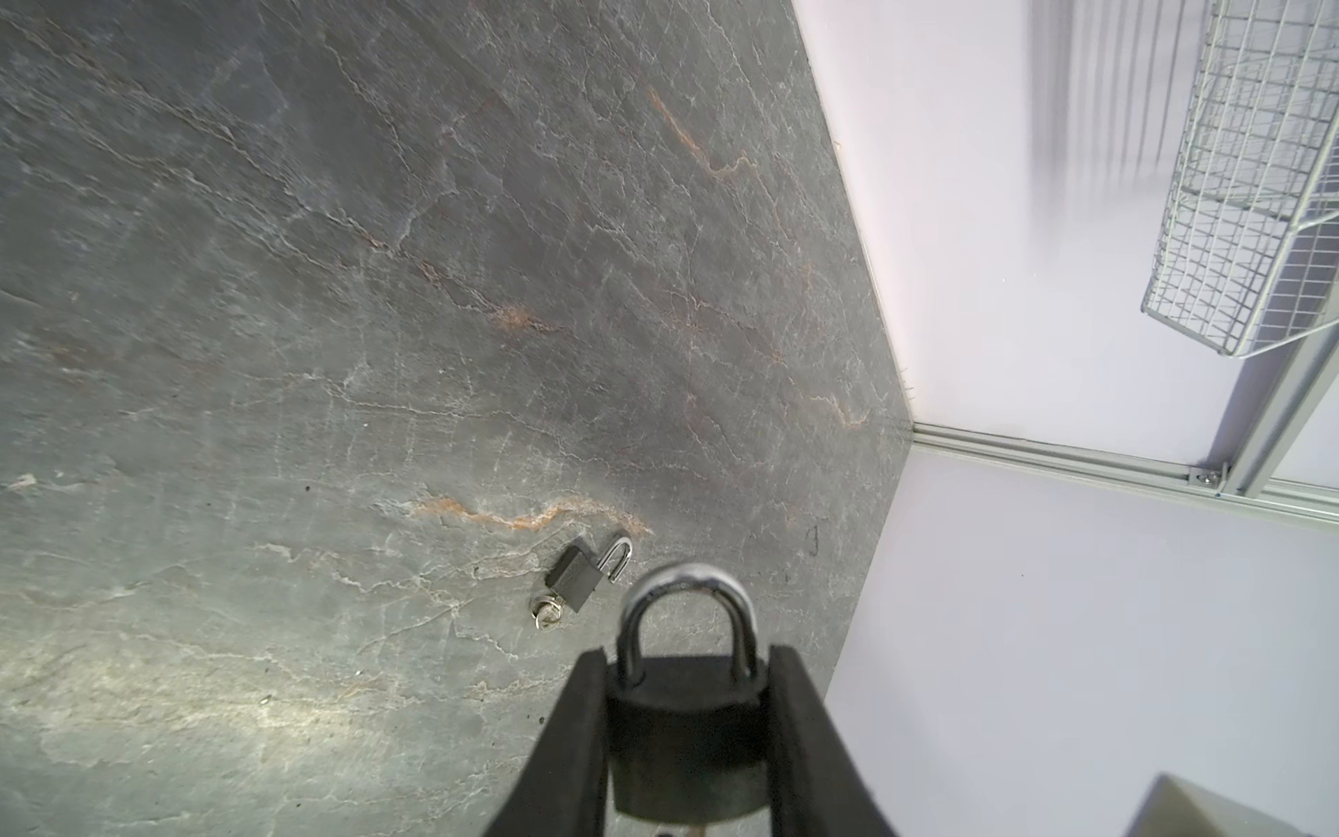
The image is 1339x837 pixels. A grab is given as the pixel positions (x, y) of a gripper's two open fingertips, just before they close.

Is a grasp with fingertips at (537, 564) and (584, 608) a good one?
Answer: Yes

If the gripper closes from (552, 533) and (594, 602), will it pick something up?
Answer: Yes

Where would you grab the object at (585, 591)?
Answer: [[536, 552], [584, 617]]

